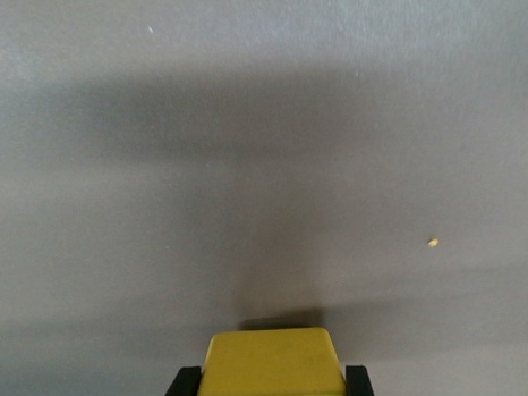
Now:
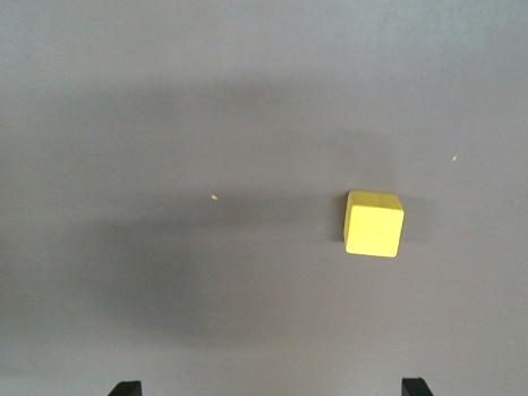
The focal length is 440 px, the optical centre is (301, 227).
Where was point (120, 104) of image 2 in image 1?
out of view
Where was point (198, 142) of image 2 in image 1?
out of view
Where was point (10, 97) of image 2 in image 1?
out of view
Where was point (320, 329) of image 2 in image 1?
out of view
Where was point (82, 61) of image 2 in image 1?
out of view
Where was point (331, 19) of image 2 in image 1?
out of view
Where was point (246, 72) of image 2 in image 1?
out of view
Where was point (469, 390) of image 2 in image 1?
out of view
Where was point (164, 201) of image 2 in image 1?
out of view
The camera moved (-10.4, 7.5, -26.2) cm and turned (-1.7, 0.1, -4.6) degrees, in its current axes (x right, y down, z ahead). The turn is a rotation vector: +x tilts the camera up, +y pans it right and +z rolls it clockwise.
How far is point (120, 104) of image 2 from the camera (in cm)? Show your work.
Same point in image 1: out of view, so can't triangulate
Depth by eye ≈ 43.5 cm
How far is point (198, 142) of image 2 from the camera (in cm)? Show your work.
Same point in image 1: out of view, so can't triangulate
Depth by eye ≈ 44.5 cm
